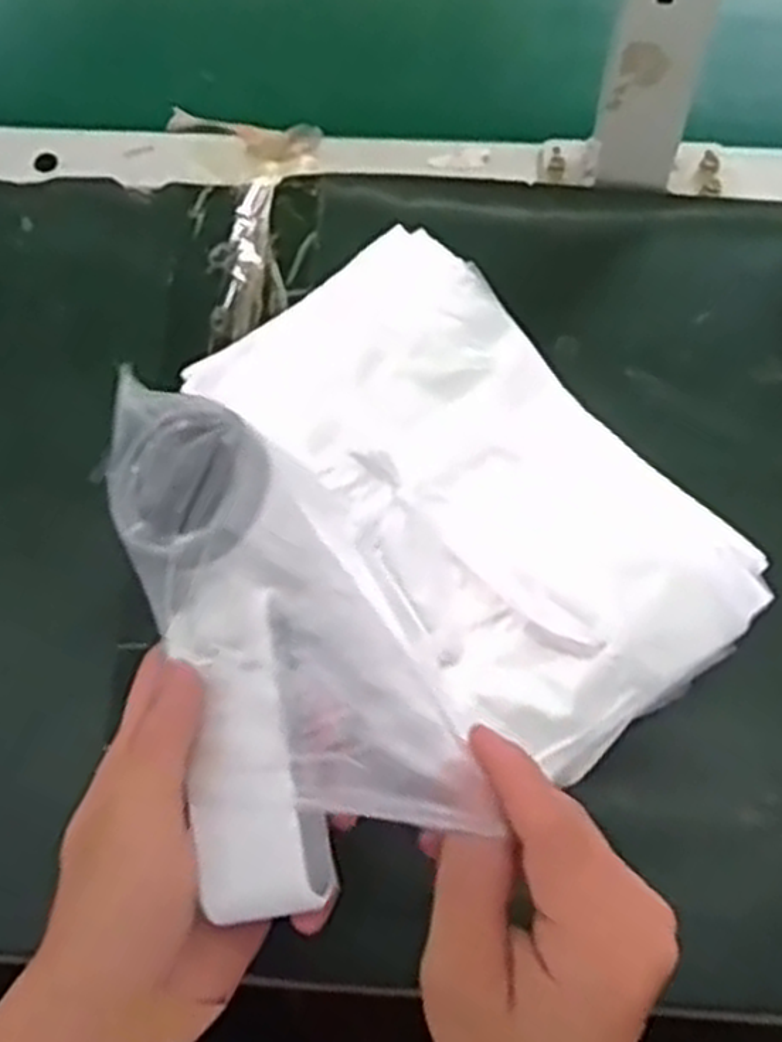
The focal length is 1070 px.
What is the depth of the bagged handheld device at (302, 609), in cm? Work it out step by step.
Opposite edges: (122, 363), (250, 921)
Physical size ≈ 18.7 cm
Apparent size = sqrt((250 - 122)^2 + (921 - 363)^2) = 572 px
Depth = focal length * physical size / apparent size = 1070 * 18.7 / 572 = 35.0 cm
